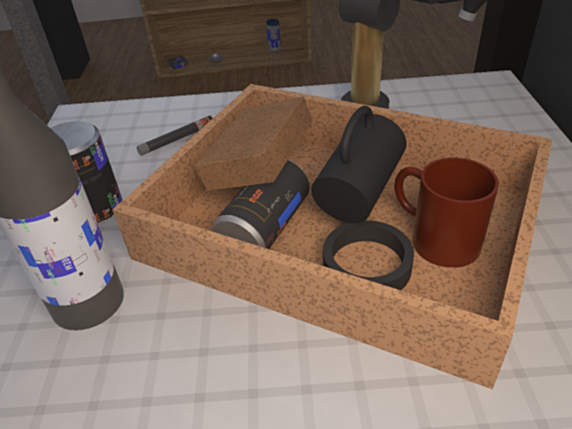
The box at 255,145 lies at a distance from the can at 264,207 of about 73 millimetres.
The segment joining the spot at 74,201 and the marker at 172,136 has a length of 338 millimetres.
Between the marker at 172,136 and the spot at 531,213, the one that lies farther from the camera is the marker at 172,136.
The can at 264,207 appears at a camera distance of 553 millimetres.
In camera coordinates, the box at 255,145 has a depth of 572 millimetres.
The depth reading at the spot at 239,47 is 2753 millimetres.
